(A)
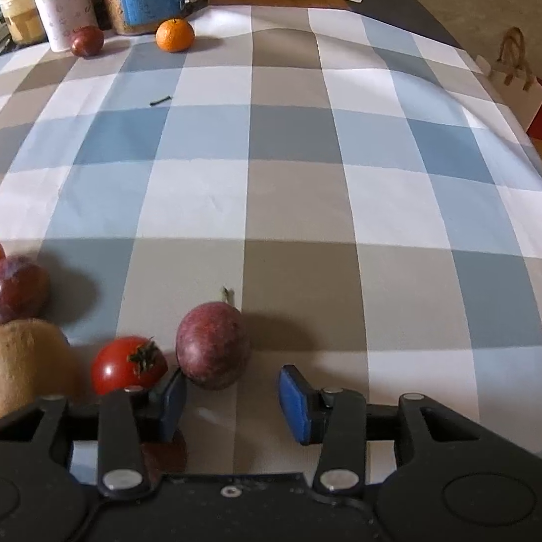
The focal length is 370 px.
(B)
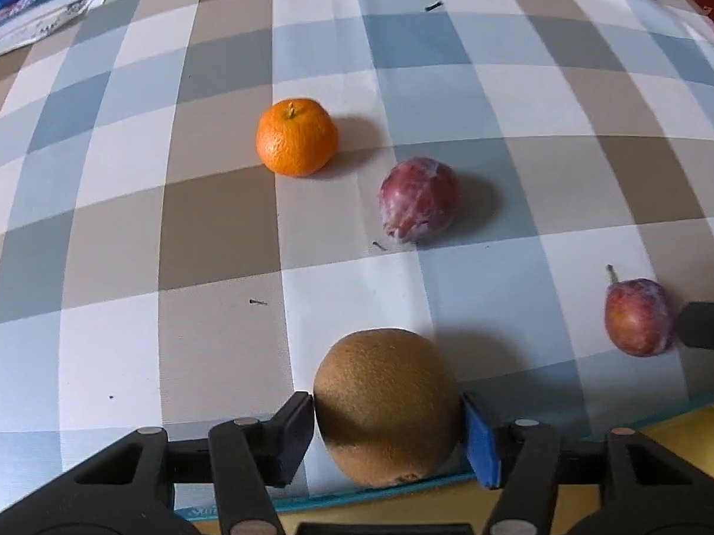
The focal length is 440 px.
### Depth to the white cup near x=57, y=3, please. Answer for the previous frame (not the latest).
28.4 cm

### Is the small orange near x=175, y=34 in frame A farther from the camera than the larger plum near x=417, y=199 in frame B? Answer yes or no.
yes

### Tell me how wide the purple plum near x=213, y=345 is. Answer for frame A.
2.9 cm

